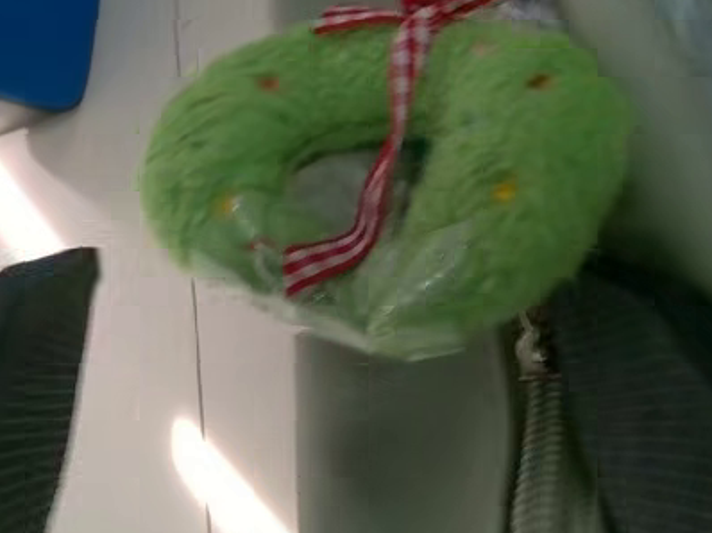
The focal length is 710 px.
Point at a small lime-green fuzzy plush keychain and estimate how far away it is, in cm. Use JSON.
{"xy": [514, 117], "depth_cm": 7.8}
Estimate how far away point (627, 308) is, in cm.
8.0
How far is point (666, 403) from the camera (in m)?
0.072
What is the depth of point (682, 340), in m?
0.071
